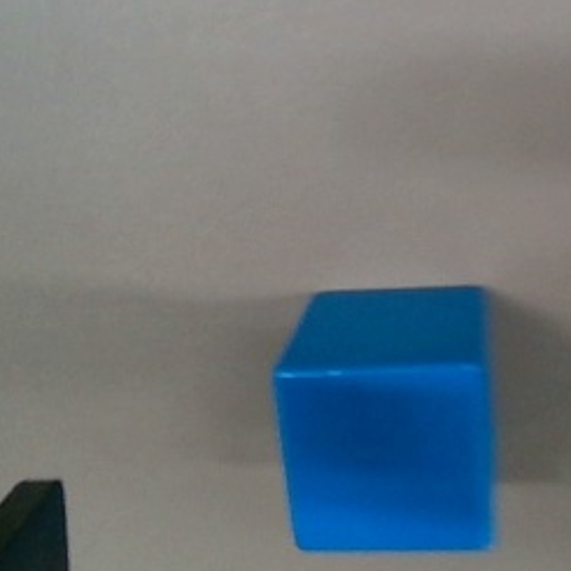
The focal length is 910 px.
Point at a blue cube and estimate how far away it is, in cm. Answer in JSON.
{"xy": [385, 416], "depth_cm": 20.9}
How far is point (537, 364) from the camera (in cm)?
25.5
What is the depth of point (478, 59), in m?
0.23
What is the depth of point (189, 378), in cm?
26.6
